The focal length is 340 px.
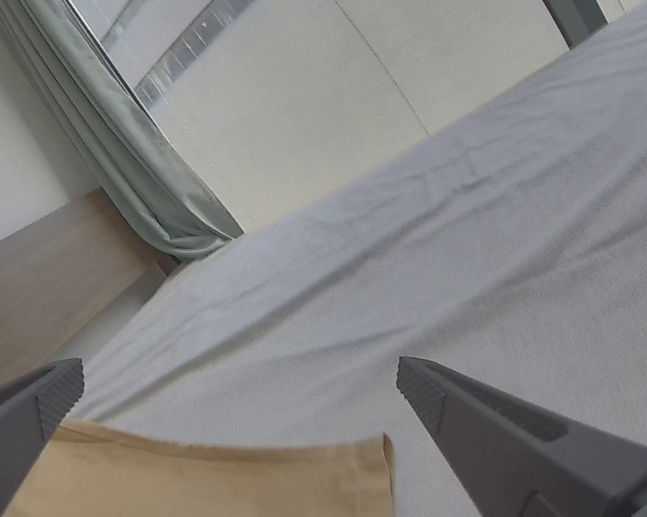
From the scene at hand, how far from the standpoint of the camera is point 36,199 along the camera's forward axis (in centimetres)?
95.7

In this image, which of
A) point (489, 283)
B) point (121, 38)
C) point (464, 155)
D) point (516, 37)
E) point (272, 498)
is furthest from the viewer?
point (121, 38)

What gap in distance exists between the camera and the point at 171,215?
1.18 m

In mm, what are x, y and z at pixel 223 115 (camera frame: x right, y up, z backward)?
(-351, 511, -1112)

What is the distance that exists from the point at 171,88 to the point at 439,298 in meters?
1.21

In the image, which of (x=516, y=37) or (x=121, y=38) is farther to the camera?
(x=121, y=38)

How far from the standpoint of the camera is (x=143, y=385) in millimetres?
550

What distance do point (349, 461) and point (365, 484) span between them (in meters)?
0.03

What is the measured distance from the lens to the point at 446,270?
1.267 ft

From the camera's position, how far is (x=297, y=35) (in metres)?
0.93

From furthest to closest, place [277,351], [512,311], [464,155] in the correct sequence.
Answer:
[464,155] > [277,351] > [512,311]

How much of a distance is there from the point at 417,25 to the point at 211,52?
69.5 cm

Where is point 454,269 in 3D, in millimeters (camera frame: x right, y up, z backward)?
(144, -14, -379)

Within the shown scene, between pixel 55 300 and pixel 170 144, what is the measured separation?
69.9cm

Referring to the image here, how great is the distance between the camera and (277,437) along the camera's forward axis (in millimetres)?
312

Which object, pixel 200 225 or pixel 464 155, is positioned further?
pixel 200 225

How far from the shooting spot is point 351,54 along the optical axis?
942mm

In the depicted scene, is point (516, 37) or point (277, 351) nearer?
point (277, 351)

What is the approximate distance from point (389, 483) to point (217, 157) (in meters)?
1.21

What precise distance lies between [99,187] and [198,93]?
0.59 m

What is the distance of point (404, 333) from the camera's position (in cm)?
34.3

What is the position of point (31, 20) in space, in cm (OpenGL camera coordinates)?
(-114.4, 93.3, -81.3)

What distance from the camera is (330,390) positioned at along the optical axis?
334mm
